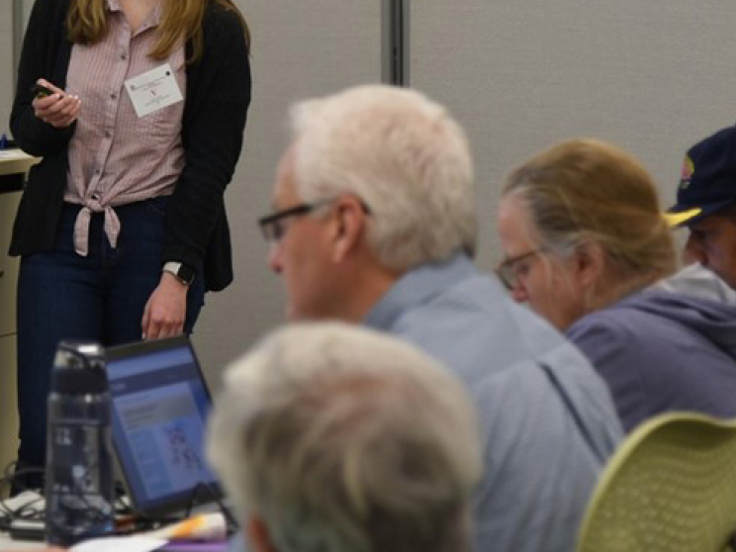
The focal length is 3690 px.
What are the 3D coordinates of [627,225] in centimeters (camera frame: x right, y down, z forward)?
(38, -8, 546)

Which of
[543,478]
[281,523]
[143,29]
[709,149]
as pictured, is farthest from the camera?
[143,29]

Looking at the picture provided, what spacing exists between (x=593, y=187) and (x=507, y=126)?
6233mm

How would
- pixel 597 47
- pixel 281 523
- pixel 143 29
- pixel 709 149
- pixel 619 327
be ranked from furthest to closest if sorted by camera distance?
pixel 597 47 > pixel 143 29 > pixel 709 149 > pixel 619 327 > pixel 281 523

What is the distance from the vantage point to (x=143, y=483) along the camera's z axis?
18.1ft

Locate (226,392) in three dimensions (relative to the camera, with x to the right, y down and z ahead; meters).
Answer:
(-0.10, 0.08, 2.64)

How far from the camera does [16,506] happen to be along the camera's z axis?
18.5 feet

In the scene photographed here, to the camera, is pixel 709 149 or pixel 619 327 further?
pixel 709 149

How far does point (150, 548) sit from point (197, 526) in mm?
255

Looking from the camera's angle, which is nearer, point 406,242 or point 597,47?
point 406,242

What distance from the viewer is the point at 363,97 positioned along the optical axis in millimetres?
4334

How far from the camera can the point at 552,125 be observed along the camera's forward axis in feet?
38.2

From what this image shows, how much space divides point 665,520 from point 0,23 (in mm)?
8407

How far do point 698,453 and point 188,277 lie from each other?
4489 mm

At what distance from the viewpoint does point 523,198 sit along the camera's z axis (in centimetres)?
551

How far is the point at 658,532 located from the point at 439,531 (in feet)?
4.99

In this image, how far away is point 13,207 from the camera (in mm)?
8970

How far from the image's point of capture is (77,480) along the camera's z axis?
523 centimetres

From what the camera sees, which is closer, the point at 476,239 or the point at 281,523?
the point at 281,523

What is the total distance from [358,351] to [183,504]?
3011mm

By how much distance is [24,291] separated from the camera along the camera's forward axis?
27.8 ft

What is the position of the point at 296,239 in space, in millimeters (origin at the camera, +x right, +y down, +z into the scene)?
(-84, -42, 4316)

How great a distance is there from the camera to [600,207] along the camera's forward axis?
545 cm
